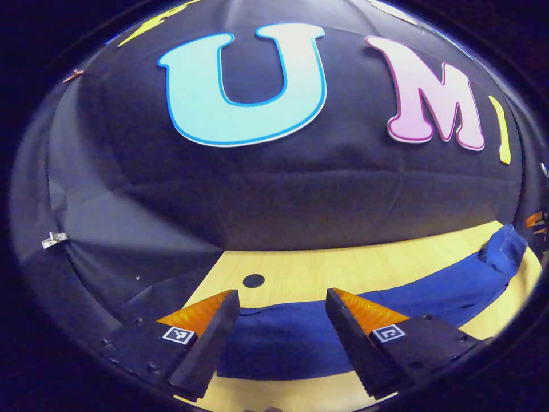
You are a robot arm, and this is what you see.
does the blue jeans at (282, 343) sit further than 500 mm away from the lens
No.

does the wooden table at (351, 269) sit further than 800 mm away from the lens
No.

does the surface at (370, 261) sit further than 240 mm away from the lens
Yes.

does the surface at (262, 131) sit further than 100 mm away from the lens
Yes.

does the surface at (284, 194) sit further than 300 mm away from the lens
Yes.

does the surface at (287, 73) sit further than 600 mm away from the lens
No.

